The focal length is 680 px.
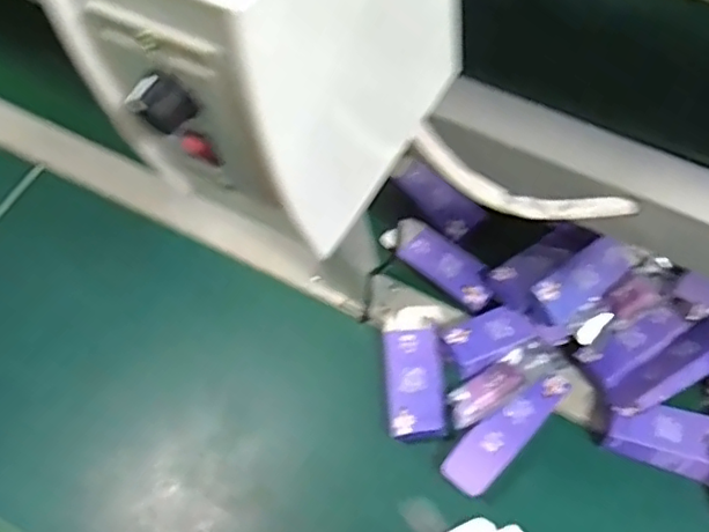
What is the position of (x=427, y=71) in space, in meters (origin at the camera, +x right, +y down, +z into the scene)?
(0.041, -0.106, 0.380)

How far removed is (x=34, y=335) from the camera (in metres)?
0.95

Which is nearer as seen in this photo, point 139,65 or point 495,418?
point 139,65

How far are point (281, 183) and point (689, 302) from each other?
1.721 feet

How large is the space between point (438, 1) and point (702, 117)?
0.913ft

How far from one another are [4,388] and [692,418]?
0.84m

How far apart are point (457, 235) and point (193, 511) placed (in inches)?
15.84

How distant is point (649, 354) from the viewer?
2.166 ft

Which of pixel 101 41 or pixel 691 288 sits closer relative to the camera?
pixel 101 41

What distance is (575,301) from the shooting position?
0.67 m

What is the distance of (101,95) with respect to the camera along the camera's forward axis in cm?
33.4

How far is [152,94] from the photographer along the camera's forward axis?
0.973 ft

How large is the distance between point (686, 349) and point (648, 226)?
0.428 feet

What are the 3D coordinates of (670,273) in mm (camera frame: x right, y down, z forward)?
(343, 8, 703)

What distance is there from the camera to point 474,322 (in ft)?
2.35

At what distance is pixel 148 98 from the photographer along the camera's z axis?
0.30 m

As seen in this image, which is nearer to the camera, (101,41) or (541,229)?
(101,41)

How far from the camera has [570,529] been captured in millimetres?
742

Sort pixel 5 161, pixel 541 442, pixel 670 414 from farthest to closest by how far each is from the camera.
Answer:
pixel 5 161, pixel 541 442, pixel 670 414

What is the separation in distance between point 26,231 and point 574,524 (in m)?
0.77

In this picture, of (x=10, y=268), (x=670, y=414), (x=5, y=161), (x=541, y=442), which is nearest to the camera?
(x=670, y=414)

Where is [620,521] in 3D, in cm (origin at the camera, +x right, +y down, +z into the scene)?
(29.4, 28.2, 70.9)

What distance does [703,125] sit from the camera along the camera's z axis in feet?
1.69
